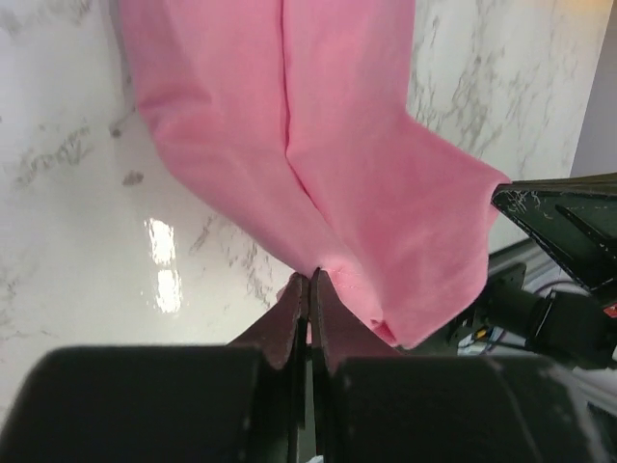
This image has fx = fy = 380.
How far apart, point to point, are pixel (472, 215) and pixel (542, 91) (millimeters)? Number only.
=> 361
Is the pink cloth near (318, 164) less than 500 mm out from the lens? If something is missing from the image, reply "missing".
=> Yes.
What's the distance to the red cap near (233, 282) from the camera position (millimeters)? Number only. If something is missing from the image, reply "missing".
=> missing
